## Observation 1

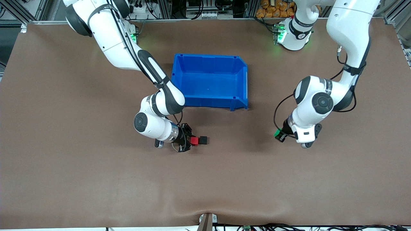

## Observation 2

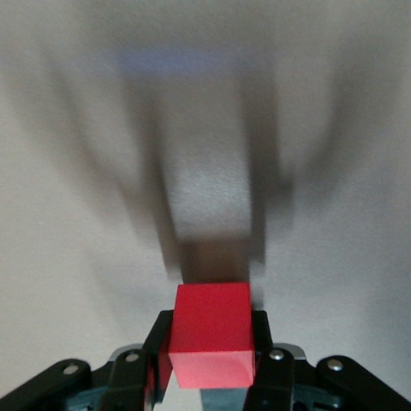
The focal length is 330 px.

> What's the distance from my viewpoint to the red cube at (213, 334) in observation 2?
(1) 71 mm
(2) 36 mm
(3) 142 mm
(3) 142 mm
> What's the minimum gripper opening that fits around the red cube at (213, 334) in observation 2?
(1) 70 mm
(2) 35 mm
(2) 35 mm
